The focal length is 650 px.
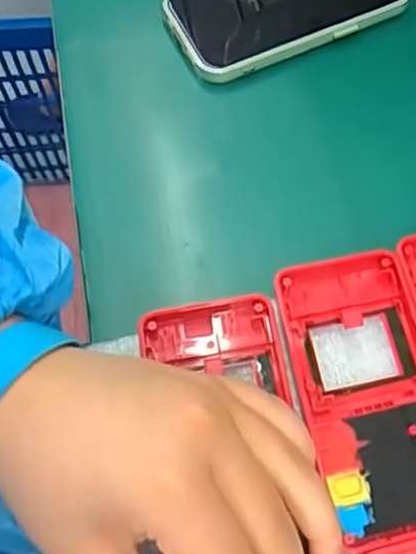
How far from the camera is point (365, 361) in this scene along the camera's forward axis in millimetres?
303

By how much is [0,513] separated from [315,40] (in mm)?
323

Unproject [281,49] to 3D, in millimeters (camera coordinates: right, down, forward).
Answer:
(45, -139, 380)

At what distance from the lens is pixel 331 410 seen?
0.287 m

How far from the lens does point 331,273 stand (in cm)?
30.6

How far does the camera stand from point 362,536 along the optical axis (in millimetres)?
267

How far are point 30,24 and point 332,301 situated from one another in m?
0.718

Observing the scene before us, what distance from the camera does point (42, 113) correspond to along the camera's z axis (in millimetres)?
1103

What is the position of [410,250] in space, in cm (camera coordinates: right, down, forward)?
(9.9, -1.3, 30.8)

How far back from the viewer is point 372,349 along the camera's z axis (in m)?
0.305

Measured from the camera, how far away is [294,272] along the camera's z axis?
0.997 feet

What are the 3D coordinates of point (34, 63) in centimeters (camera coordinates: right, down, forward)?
(-24.0, -30.2, 91.7)

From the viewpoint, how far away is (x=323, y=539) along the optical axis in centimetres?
24.6

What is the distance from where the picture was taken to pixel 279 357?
0.303 meters
